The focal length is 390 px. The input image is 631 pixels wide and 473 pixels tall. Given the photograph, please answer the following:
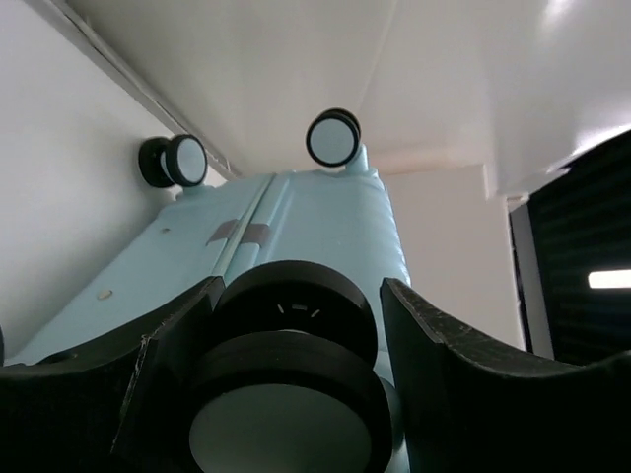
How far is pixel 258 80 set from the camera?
1.668ft

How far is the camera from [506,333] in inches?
31.31

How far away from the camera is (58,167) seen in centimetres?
27.5

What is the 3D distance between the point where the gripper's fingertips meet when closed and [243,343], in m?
0.059

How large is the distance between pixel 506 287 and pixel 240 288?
81.5cm

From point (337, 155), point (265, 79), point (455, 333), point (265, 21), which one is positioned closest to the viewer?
point (455, 333)

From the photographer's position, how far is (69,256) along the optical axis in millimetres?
275

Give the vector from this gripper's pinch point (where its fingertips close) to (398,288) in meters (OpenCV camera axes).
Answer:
(0.033, 0.000, -0.024)

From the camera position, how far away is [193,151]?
421mm

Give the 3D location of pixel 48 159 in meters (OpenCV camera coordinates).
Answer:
(-0.187, -0.056, 0.268)

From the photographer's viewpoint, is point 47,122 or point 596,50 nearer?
point 47,122

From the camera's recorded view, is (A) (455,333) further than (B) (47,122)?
No

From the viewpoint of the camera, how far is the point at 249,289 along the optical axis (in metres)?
0.119

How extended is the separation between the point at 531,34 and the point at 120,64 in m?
0.489

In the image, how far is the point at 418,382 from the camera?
0.095 metres

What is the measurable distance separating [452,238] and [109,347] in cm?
85.1

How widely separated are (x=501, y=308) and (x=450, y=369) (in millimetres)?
830

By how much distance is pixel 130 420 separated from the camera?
7.4 cm

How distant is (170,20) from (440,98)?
415mm

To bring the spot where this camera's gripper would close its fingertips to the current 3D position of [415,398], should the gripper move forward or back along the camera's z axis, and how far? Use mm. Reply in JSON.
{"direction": "back", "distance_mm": 51}

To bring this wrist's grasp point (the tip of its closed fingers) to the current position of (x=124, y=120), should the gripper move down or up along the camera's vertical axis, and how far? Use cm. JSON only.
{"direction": "up", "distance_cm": 13.2}

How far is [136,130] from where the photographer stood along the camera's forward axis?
396mm

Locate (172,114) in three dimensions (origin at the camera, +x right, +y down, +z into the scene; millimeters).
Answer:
(-193, -167, 515)

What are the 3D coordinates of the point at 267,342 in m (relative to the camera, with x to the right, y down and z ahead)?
(-0.012, 0.025, 0.092)

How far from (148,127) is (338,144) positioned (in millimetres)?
229

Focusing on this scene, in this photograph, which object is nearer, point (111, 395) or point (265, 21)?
point (111, 395)

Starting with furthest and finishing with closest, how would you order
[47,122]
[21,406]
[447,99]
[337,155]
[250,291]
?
[447,99] > [337,155] > [47,122] > [250,291] > [21,406]
